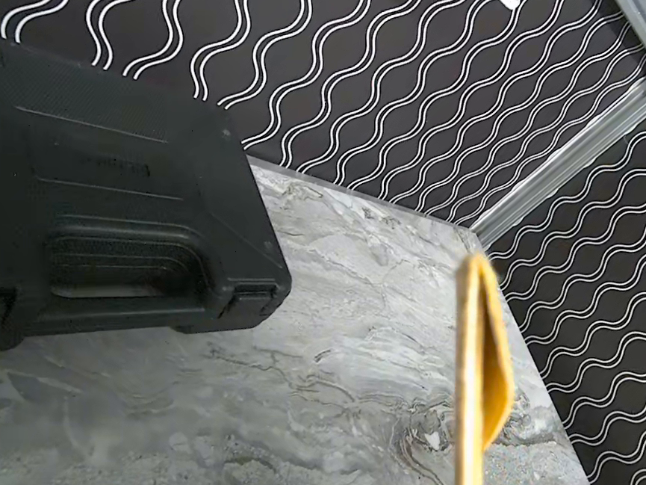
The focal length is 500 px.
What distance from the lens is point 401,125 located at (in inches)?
25.24

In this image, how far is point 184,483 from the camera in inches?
13.77

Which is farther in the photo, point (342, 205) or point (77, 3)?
point (342, 205)

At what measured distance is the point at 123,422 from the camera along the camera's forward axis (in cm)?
35.3

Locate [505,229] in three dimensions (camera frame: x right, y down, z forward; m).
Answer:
(0.327, -0.025, 0.856)

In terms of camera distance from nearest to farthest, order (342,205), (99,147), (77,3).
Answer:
(99,147)
(77,3)
(342,205)

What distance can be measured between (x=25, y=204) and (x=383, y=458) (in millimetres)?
310

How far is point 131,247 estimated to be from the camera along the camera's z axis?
0.353 m

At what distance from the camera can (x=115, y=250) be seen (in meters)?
0.347

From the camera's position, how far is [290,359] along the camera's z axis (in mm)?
452

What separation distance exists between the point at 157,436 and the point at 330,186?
1.236 feet

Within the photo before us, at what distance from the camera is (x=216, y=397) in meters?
0.396

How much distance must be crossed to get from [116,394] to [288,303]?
0.535ft

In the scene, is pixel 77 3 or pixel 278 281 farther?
pixel 77 3

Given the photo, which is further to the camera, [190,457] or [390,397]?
[390,397]

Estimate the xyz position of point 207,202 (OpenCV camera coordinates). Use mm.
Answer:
(-77, -26, 405)

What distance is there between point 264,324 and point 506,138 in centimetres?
45.3

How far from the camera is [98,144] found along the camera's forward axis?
1.240 ft

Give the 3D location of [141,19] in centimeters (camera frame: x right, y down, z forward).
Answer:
(-13.9, -17.1, 48.2)

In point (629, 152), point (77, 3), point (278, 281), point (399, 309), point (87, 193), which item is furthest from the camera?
point (629, 152)

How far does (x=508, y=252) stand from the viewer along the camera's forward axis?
851mm

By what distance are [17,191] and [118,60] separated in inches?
8.38

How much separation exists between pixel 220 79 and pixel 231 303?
0.243 metres
